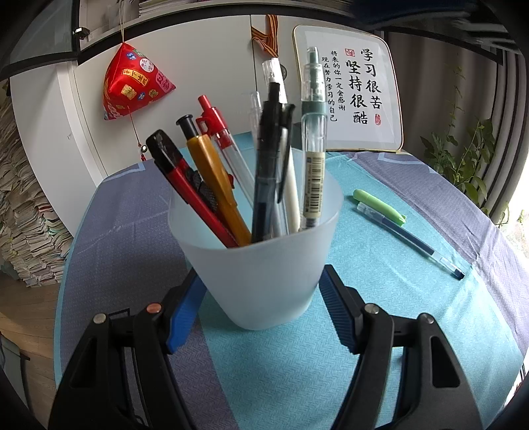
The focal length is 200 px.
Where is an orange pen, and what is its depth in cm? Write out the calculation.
Pixel: (206, 158)
Edge pixels: (206, 184), (227, 174)
Apparent size = sqrt((227 - 206)**2 + (184 - 174)**2) = 23 px
Actual size ~ 1.1 cm
Depth = focal length * actual size / apparent size = 200 * 1.1 / 23 = 9.6 cm
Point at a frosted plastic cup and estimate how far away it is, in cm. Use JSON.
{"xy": [263, 284], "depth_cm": 7.9}
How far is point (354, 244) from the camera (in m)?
0.172
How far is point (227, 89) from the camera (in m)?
0.482
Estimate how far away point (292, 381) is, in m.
0.094
